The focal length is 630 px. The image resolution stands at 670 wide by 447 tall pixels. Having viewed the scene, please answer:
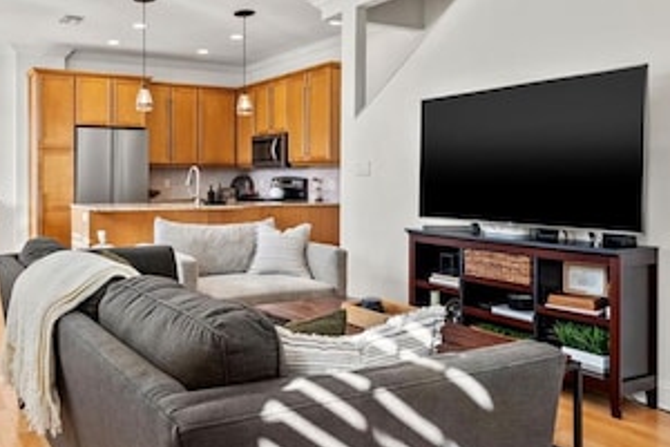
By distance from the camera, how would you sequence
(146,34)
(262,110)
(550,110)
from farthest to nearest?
(262,110) > (146,34) > (550,110)

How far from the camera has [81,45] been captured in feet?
22.6

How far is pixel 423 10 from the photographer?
18.6 ft

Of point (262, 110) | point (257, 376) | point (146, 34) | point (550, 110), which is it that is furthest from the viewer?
point (262, 110)

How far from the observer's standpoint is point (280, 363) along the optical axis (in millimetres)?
1391

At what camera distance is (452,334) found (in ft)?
9.46

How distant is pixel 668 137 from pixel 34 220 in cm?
582

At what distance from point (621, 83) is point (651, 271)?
3.14 ft

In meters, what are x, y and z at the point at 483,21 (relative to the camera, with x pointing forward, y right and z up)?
(4.29, 0.91, 1.31)

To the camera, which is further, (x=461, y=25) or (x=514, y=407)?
(x=461, y=25)

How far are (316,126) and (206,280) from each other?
3145 mm

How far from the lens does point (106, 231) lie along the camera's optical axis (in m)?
5.28

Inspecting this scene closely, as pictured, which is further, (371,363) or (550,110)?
(550,110)

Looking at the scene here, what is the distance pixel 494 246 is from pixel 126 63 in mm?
5574

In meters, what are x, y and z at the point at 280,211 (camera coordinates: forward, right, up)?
(6.27, -0.59, 0.13)

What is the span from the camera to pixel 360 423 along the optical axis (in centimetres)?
128

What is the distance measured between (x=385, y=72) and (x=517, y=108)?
2.17m

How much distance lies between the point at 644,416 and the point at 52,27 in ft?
19.1

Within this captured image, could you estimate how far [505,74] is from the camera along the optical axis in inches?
165

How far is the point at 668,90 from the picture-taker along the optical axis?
3502 millimetres

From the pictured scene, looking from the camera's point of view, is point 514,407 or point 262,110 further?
point 262,110

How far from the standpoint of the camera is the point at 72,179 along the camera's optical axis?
6.77 meters

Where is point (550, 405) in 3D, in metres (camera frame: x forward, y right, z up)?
(1.68, 0.49, -0.43)
